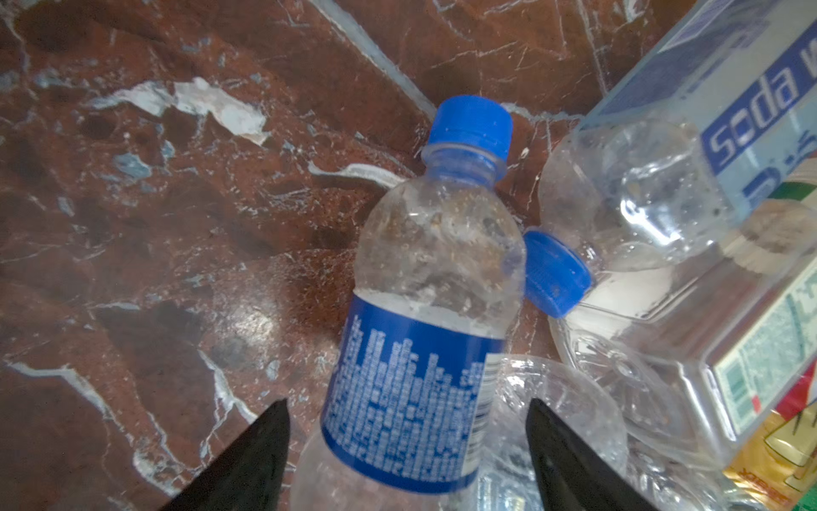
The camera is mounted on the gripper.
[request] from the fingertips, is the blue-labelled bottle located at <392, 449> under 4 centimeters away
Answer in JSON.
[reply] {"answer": true}
